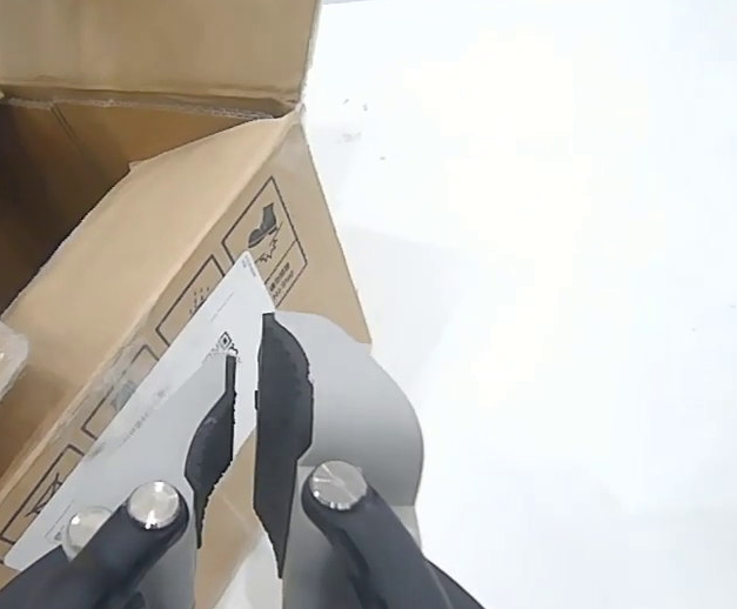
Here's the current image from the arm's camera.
depth difference (the white bench at pixel 635,290 farther than the box at pixel 175,228): 0.134 m.
the long white label at pixel 229,313 distance to camera: 0.211 m.
the spot at 234,203 distance to camera: 0.196 m.
distance from the white bench at pixel 635,290 to the long white label at pixel 229,313: 0.224 m.
sensor-to-spot at 665,377 distance: 0.295 m.
distance from the box at pixel 175,228 to the spot at 234,203: 0.023 m.
distance camera to the spot at 15,369: 0.140 m.
